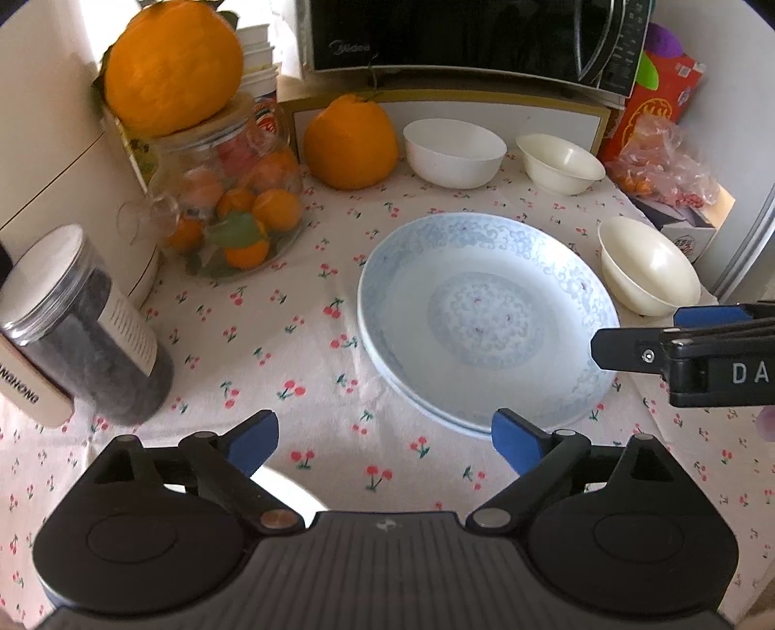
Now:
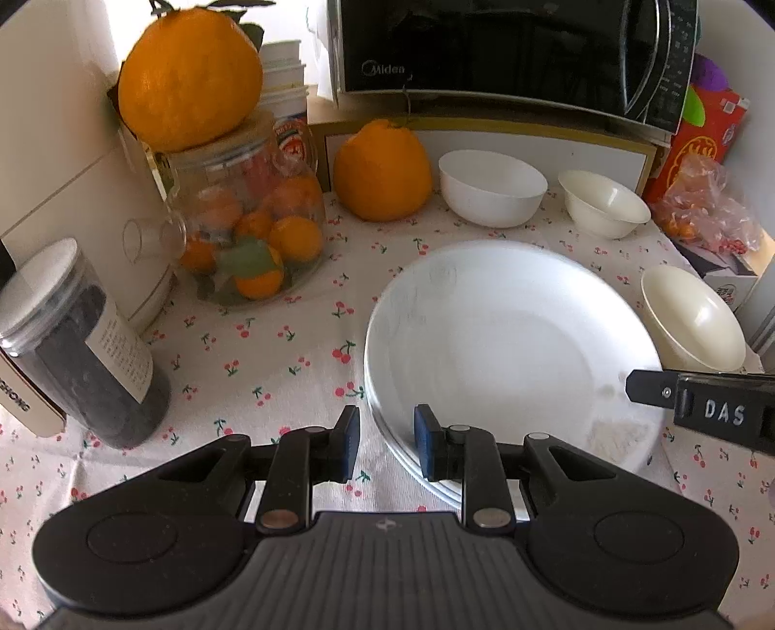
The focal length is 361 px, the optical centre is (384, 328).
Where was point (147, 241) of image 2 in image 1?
[140, 222]
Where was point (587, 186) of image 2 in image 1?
[544, 148]
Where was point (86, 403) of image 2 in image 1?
[97, 383]
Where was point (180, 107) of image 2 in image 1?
[172, 93]
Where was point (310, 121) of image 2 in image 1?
[280, 100]
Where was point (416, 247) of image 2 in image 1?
[388, 211]
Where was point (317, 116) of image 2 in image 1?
[285, 94]
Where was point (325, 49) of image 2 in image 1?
[291, 31]
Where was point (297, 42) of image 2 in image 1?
[266, 26]
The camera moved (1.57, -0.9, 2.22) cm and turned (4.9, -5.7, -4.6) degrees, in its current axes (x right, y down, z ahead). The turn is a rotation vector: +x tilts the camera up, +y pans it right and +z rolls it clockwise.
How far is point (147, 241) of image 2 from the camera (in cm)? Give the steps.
In image 1: (140, 222)
Lens distortion: too large to triangulate
Depth ≈ 18.4 cm
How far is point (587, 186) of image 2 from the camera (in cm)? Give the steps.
In image 1: (544, 148)
Lens distortion: too large to triangulate
Depth ≈ 34.6 cm
